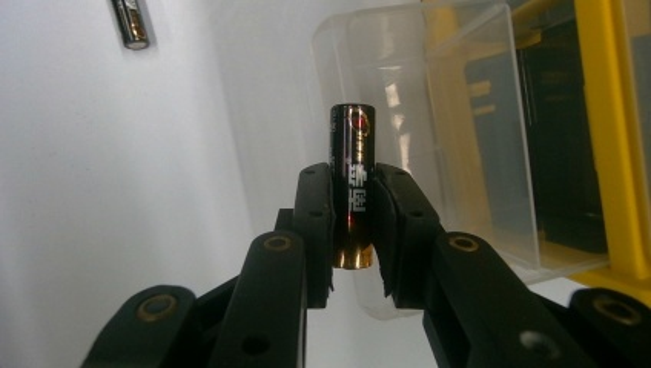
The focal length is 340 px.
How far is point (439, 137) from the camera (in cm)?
23.5
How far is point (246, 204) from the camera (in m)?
0.220
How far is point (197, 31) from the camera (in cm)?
20.6
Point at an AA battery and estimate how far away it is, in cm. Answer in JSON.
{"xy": [350, 115], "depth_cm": 8.8}
